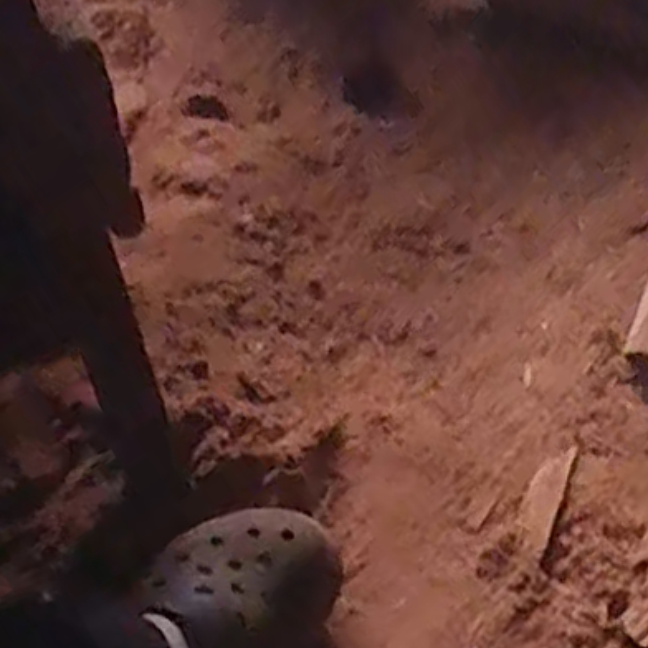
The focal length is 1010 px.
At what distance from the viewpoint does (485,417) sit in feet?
2.518

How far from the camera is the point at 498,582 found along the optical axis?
654 millimetres

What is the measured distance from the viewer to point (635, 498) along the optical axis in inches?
27.67

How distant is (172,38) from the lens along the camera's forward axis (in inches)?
47.00

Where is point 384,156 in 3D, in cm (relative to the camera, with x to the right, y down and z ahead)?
(6.1, -16.9, 101.4)

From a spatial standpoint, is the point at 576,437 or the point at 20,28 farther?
the point at 576,437

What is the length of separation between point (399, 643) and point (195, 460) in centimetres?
18.0

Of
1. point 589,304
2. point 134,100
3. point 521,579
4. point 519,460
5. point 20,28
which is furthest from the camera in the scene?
point 134,100

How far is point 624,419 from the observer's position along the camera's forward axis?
757 millimetres

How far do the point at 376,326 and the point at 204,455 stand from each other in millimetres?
216

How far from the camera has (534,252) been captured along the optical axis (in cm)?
90.0

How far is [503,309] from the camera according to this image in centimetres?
85.1

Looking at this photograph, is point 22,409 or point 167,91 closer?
point 22,409

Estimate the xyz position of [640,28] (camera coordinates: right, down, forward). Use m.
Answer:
(0.374, -0.349, 1.161)

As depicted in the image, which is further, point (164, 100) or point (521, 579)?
point (164, 100)

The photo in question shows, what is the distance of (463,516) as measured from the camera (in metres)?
0.702

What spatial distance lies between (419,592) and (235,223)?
0.391m

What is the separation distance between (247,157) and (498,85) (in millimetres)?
334

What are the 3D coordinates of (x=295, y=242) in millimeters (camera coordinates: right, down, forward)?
(-26, -74, 910)

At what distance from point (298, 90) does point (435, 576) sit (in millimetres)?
609

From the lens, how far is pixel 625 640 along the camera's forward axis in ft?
2.026

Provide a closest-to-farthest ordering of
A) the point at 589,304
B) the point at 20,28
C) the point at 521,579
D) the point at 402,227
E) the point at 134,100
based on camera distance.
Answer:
the point at 20,28, the point at 521,579, the point at 589,304, the point at 402,227, the point at 134,100

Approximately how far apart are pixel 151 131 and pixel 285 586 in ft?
1.846
